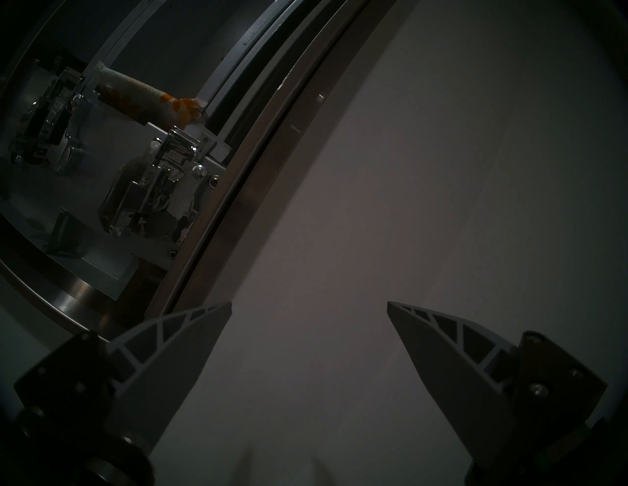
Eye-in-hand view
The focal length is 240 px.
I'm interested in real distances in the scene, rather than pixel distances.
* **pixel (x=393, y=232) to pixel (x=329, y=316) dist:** 12.8 cm
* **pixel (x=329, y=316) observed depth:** 28.1 cm
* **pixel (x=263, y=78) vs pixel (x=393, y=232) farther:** pixel (x=393, y=232)
